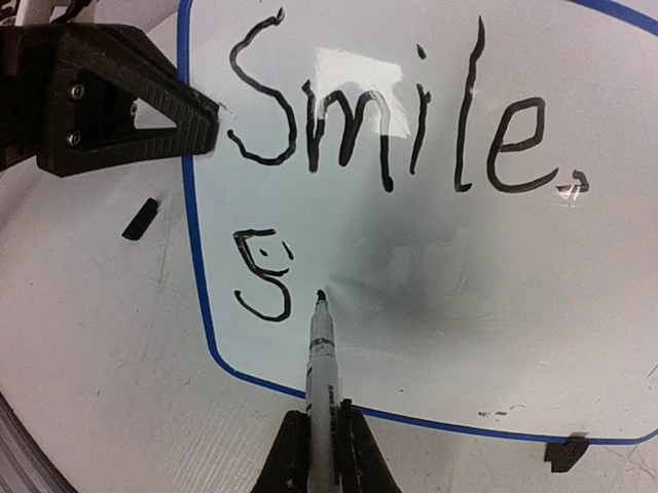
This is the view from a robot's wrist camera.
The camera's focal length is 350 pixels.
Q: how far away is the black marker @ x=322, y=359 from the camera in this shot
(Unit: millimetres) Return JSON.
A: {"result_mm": 107}
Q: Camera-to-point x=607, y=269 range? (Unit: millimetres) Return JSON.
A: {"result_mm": 111}
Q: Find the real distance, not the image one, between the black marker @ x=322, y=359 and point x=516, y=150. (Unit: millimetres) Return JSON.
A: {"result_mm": 94}
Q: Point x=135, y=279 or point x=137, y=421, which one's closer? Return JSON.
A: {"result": "point x=137, y=421"}
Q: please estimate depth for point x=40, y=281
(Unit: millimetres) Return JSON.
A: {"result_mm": 270}
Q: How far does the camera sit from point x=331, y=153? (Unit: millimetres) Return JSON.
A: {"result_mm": 124}
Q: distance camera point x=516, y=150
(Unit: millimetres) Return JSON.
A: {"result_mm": 104}
